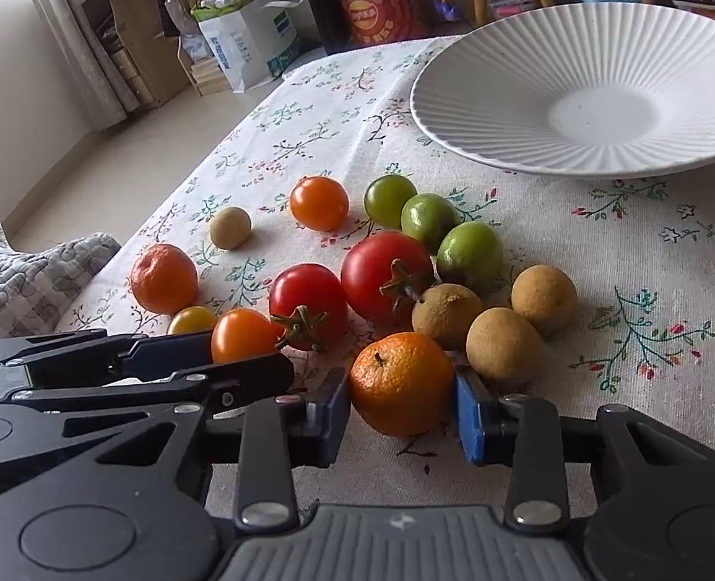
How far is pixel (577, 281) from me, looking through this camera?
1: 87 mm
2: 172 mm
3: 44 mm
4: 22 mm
2
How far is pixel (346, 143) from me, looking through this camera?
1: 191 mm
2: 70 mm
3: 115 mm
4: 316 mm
4
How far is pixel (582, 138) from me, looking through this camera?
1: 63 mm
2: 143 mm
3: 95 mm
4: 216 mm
4
